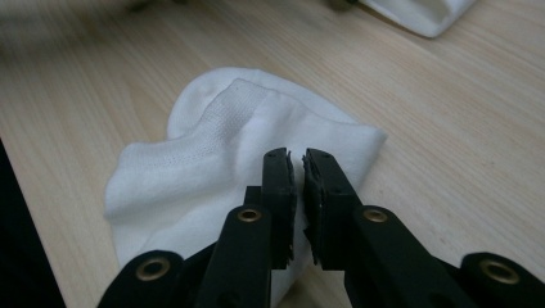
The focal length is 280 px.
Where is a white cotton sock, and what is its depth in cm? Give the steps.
Pixel: (244, 113)
Opposite edges: (105, 202), (336, 108)
Size in pixels = sqrt((336 - 105)**2 + (202 - 108)**2) = 249 px
True size ~ 10.3 cm
Distance = focal length * true size / size in pixels = 280 * 10.3 / 249 = 11.6 cm
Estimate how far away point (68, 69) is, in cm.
16.1
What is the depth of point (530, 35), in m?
0.14
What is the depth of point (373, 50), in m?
0.15
